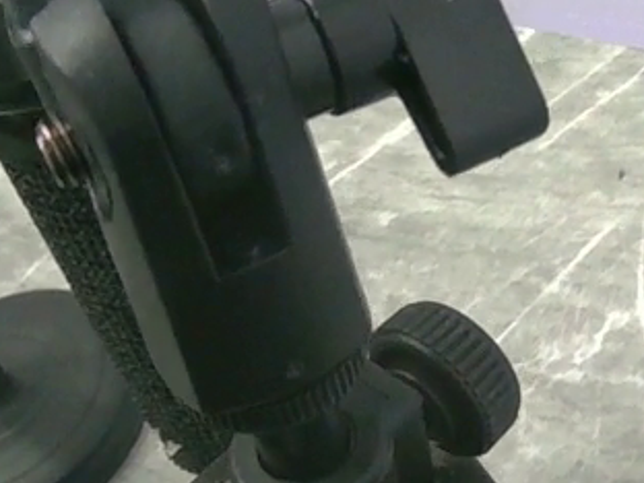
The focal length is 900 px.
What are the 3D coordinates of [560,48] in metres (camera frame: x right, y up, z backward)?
(0.111, 0.088, -0.418)

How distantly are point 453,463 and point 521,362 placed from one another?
0.191m

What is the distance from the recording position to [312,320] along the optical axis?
0.299 feet

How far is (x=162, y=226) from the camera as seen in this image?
0.084 meters

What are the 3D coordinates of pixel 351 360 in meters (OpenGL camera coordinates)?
(0.003, -0.013, -0.095)

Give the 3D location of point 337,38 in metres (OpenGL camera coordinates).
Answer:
(0.002, 0.020, -0.093)

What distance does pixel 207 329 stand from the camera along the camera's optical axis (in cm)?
8.9

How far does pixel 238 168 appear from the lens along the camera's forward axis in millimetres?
84

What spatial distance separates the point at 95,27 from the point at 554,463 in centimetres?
23.0

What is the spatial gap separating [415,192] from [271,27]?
291 mm

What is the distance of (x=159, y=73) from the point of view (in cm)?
8.1

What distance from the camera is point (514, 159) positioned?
374 millimetres

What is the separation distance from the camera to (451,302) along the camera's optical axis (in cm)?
33.0

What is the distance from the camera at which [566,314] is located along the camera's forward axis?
312 millimetres

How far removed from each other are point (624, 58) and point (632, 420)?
0.190 m

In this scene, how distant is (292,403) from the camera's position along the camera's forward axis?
0.308 feet

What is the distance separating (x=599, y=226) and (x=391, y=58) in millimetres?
261

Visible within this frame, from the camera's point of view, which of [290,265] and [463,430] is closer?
[290,265]
